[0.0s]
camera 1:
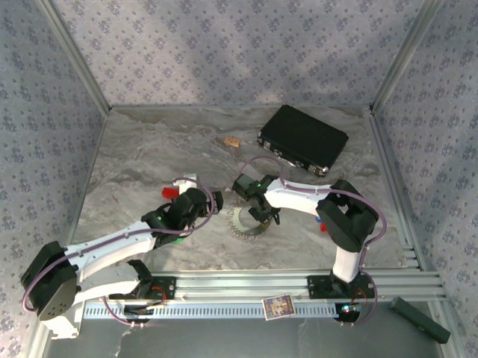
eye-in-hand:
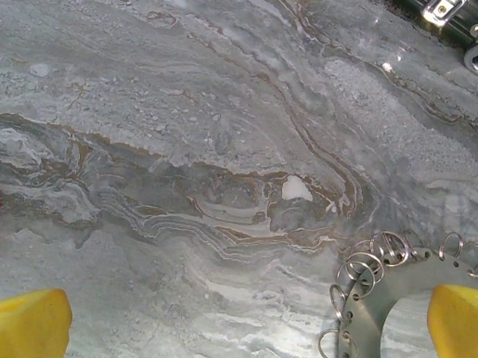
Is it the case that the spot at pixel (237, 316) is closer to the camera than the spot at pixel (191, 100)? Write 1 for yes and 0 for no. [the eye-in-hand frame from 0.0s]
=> 1
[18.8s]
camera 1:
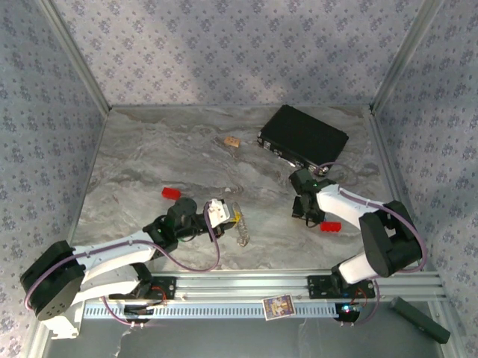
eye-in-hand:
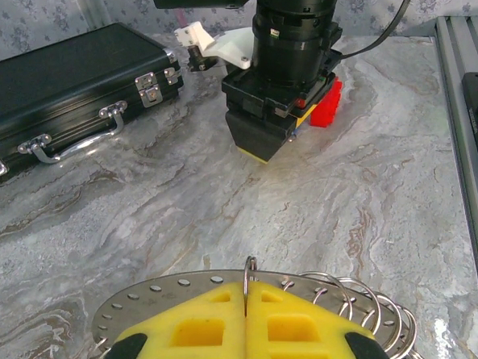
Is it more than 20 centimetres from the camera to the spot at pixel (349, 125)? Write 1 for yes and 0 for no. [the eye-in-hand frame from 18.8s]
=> 1
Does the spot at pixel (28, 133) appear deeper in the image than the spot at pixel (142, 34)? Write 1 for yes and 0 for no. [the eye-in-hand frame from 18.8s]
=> 0
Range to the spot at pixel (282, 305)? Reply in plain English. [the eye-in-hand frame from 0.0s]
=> I'd say 21 centimetres.
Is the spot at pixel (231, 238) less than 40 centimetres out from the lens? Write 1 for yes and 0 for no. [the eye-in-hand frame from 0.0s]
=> 1
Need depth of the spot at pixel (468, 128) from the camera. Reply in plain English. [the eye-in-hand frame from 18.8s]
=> It's 33 centimetres away.
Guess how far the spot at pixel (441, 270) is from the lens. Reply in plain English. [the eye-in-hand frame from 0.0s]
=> Estimated at 25 centimetres.
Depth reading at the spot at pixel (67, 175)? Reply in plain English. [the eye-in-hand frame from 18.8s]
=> 36 centimetres from the camera.
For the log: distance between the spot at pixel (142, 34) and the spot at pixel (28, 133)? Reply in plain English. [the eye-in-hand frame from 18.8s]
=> Around 22 centimetres.
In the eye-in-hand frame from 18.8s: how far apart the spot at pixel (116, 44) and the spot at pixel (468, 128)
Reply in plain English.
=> roughly 45 centimetres
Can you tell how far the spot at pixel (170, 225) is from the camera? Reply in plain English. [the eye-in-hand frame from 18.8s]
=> About 29 centimetres.
